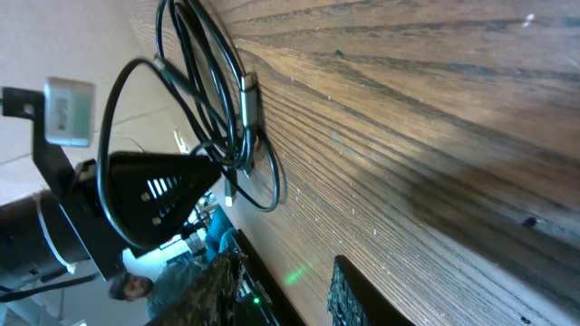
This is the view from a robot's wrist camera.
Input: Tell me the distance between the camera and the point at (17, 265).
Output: Approx. 18.1 centimetres
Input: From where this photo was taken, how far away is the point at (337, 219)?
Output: Approx. 14.4 centimetres
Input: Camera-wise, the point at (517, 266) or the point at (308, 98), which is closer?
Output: The point at (517, 266)
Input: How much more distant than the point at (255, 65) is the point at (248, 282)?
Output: Approx. 28.6 centimetres
